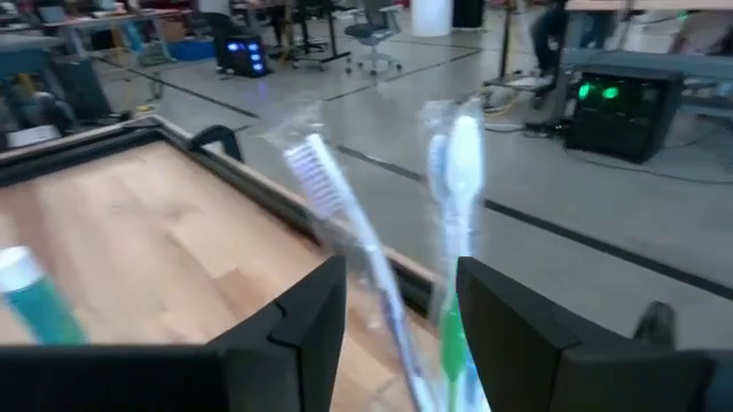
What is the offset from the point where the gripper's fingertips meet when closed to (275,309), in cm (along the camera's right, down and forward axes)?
(-2.8, 0.1, -3.8)

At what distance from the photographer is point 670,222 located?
1725 millimetres

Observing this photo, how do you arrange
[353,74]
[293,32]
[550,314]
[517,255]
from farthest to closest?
[293,32] > [353,74] > [517,255] > [550,314]

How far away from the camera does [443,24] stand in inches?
220.93

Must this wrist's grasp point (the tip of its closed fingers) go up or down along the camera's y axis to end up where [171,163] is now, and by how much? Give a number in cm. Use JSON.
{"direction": "up", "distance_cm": 8.7}

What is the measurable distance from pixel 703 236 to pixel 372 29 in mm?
3540

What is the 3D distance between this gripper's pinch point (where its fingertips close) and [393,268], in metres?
0.209

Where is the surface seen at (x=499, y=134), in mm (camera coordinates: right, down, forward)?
(973, -531, 2717)

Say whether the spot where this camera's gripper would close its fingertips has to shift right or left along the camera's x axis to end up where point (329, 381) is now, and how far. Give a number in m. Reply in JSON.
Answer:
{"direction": "left", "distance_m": 0.019}

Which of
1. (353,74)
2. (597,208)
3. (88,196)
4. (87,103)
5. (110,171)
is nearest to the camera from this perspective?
(88,196)

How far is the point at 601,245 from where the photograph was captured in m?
1.619

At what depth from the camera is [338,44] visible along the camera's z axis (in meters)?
5.193

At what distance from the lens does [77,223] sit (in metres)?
0.442

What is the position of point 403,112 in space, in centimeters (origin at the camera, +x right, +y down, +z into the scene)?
(30.8, -78.9, 311.5)

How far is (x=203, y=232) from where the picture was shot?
1.338 ft

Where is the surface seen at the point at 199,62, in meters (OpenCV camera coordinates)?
(-2.421, -2.097, 5.364)

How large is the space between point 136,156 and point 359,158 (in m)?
1.856

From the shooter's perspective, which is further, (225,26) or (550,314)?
(225,26)

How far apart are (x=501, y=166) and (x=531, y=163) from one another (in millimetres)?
203

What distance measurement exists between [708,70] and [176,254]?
2768 millimetres

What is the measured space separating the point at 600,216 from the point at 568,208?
144mm

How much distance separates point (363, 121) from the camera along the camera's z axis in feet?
9.788

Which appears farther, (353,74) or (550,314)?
(353,74)

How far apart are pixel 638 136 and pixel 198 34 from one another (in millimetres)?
5652

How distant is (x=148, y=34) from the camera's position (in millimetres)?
5433

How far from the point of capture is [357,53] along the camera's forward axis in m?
5.027

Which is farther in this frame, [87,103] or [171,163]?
[87,103]
